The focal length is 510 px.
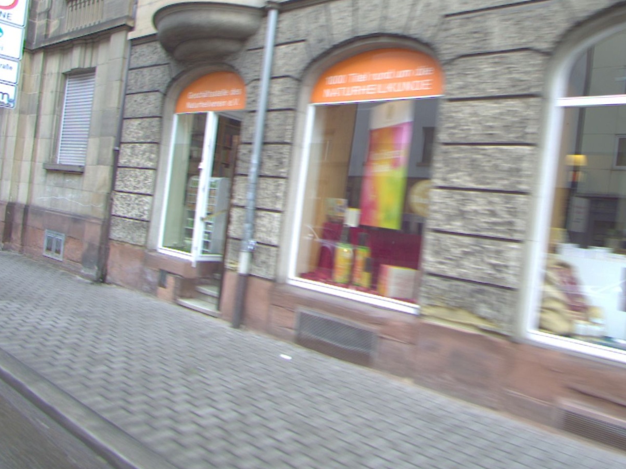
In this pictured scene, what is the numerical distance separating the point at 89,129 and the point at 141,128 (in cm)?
182

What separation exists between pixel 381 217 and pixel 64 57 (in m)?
8.21

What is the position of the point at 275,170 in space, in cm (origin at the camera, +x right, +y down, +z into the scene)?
(-42, -72, 609)

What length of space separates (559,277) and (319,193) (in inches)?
128

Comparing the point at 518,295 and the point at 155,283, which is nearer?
the point at 518,295

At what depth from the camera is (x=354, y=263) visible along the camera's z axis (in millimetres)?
6092

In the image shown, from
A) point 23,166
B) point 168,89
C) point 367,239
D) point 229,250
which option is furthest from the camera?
point 23,166

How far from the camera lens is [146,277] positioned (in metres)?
7.97

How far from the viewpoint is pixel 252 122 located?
6.44m

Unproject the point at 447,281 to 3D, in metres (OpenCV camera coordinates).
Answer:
(1.20, 0.40, 4.42)

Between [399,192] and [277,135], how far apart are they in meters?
1.70

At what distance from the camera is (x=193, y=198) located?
8236mm

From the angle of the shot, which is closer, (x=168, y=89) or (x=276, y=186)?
(x=276, y=186)

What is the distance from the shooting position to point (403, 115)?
537cm

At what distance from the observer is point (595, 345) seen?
3.92 meters

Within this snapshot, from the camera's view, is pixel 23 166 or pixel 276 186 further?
pixel 23 166

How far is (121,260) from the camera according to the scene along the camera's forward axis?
8506 millimetres

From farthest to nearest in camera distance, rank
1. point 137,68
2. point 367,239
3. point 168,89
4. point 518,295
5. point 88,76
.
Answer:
point 88,76, point 137,68, point 168,89, point 367,239, point 518,295

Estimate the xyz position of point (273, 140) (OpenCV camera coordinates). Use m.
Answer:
(-0.45, -1.08, 6.17)

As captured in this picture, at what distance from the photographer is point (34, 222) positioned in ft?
36.2

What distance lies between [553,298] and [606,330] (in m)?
0.63

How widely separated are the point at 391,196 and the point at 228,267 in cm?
233

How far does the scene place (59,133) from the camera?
10.9m
